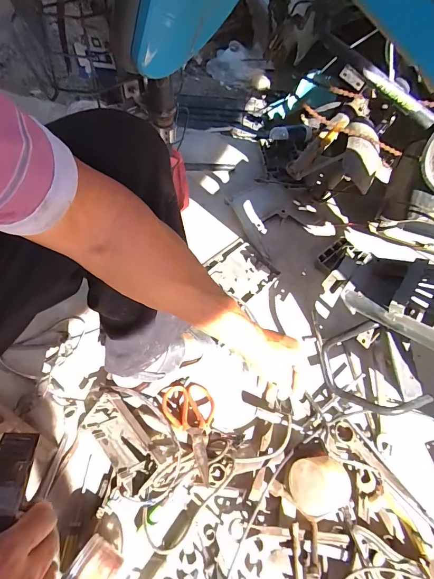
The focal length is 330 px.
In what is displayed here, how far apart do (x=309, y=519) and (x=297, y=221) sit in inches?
28.36

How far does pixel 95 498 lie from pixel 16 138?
0.602 m

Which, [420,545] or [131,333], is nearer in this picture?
[131,333]

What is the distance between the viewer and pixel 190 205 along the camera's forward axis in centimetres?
96.3

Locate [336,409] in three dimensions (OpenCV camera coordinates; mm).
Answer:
(248, 250, 688)

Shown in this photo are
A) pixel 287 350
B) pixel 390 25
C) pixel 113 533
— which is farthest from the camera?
pixel 113 533

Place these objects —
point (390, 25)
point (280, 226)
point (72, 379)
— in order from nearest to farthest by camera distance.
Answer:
point (390, 25) → point (72, 379) → point (280, 226)

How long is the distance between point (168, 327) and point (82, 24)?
546 millimetres

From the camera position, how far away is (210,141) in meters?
1.136

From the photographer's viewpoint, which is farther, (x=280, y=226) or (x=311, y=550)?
(x=280, y=226)

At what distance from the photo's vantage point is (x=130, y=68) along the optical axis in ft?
1.487

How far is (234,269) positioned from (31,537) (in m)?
0.673

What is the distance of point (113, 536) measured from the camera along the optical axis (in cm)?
56.0

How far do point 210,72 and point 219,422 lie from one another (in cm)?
146.5

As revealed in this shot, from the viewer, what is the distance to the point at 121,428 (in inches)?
24.26

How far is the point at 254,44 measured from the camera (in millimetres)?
1651

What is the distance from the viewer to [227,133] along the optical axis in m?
1.184

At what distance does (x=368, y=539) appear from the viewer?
1.826 ft

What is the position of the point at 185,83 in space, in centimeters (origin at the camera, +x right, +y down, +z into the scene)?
(-14.1, -92.8, 148.9)

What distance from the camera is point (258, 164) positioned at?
105.6 cm

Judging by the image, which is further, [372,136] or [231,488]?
[372,136]

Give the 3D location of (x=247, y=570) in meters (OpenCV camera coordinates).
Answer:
(0.050, 0.467, 0.550)

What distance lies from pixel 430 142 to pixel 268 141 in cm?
51.1
